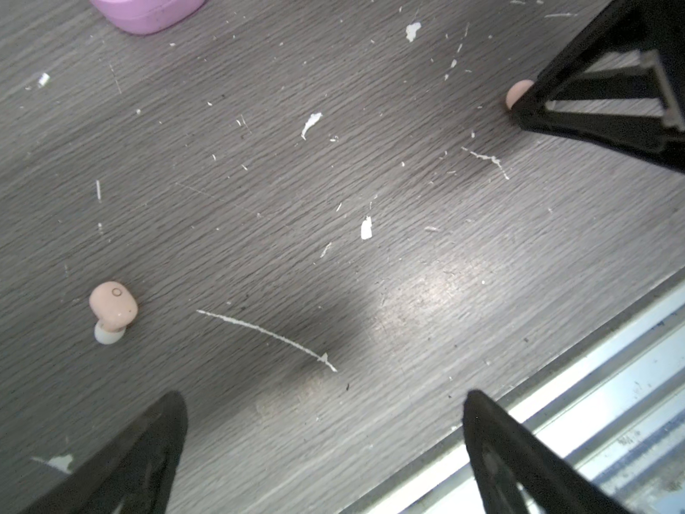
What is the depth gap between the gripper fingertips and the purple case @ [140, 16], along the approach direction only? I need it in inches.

4.0 in.

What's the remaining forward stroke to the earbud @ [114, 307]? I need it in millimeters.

48 mm.

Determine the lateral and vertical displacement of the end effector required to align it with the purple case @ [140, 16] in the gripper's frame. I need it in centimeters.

8.2 cm to the left and 11.6 cm up.

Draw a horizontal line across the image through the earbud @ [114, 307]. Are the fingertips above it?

No.

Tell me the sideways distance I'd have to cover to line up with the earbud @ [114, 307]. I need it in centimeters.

9.5 cm to the left.

